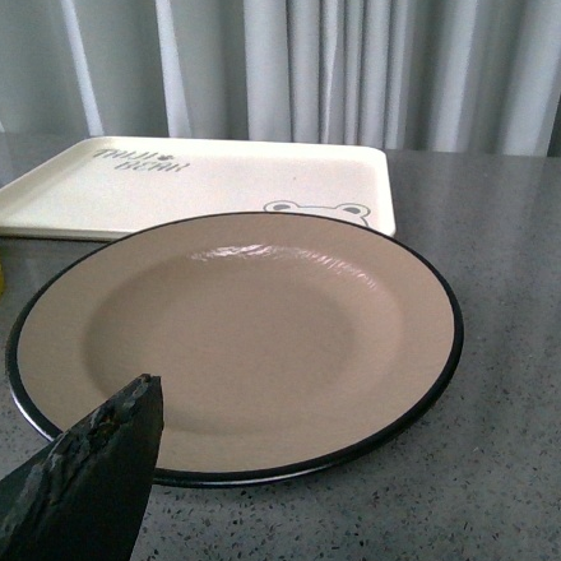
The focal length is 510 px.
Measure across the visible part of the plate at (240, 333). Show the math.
Real span: about 20.9 cm
Edges: (8, 374), (462, 323)
Span in the image = sqrt((462 - 8)^2 + (374 - 323)^2) = 457 px
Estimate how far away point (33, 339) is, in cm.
23.9
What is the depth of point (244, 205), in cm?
50.7
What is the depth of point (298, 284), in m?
0.34
